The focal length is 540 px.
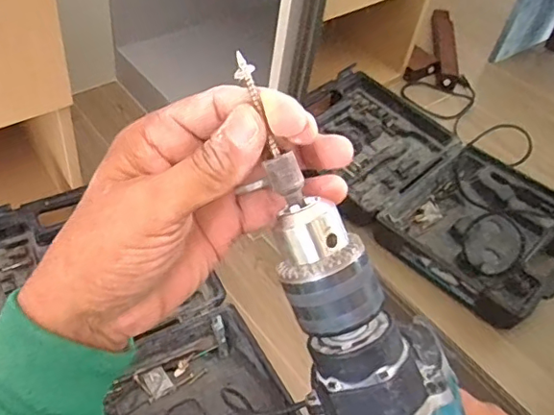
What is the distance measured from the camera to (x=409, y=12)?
4.383 ft

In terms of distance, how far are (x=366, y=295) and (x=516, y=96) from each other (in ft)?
4.898

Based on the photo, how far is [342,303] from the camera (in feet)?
0.811

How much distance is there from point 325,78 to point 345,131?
0.347 m

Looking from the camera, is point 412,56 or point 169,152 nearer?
point 169,152

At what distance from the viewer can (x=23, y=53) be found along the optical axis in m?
0.685

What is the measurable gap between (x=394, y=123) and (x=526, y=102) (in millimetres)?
484

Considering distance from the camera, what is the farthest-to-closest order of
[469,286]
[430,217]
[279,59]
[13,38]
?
[430,217], [469,286], [279,59], [13,38]

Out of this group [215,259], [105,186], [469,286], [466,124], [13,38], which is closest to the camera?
[105,186]

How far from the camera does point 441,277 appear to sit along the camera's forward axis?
3.212 ft

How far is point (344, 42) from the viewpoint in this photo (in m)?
1.455

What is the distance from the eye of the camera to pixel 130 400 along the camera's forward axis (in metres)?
0.775

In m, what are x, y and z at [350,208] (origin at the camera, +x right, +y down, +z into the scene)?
(0.138, 0.001, 1.049)

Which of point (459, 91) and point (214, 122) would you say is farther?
point (459, 91)

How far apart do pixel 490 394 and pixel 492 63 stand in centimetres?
115.0

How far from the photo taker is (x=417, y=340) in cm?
28.2

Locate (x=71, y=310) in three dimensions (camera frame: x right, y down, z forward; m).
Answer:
(-0.095, 0.047, 0.242)

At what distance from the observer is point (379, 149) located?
122.3cm

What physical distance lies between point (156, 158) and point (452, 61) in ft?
4.764

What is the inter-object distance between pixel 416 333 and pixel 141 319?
139 millimetres

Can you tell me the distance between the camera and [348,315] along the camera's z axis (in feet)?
0.817

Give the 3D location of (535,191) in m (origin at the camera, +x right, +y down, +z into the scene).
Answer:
(0.509, -0.034, 1.134)

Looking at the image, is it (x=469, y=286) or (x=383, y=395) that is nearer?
(x=383, y=395)
